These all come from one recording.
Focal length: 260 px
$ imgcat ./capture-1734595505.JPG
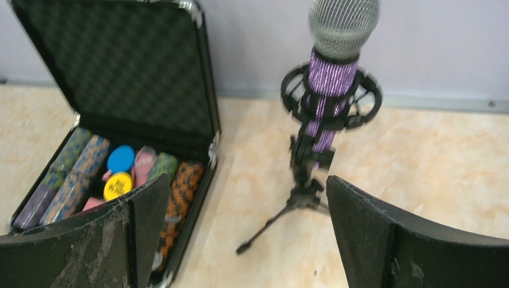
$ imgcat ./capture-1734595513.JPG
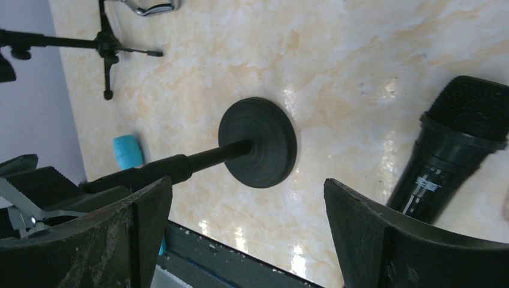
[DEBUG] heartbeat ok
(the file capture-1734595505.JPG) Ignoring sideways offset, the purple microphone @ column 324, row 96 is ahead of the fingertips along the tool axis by 10.7 cm.
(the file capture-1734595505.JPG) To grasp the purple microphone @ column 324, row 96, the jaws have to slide right.
